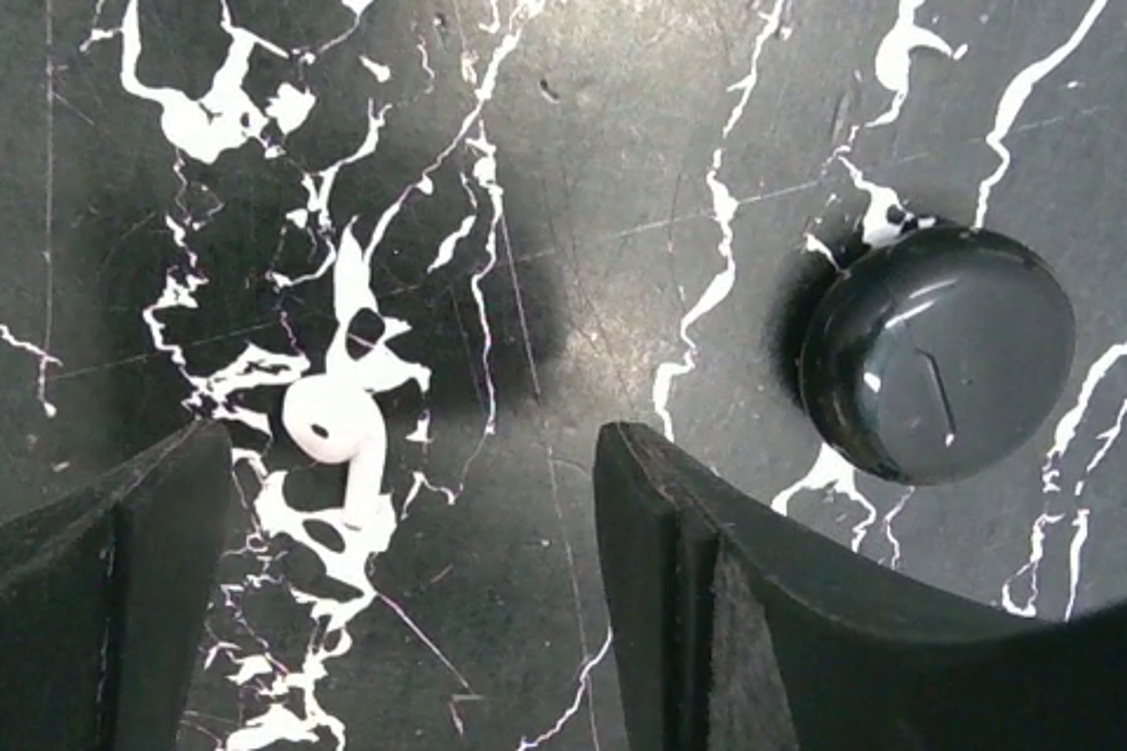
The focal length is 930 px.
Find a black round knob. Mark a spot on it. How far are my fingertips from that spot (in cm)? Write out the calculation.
Where the fingertips would meet: at (411, 439), depth ~ 14.9 cm
Black round knob: at (935, 350), depth ~ 15.9 cm
Forward = object depth - fingertip depth = 15.9 - 14.9 = 1.0 cm
Right of the fingertips ~ 9.0 cm
Down from the fingertips ~ -1.4 cm
Distance = sqrt(forward**2 + right**2 + down**2) = sqrt(1.0**2 + 9.0**2 + (-1.4)**2) = 9.2 cm
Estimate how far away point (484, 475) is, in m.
0.181
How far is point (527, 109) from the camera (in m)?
0.156
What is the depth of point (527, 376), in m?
0.174
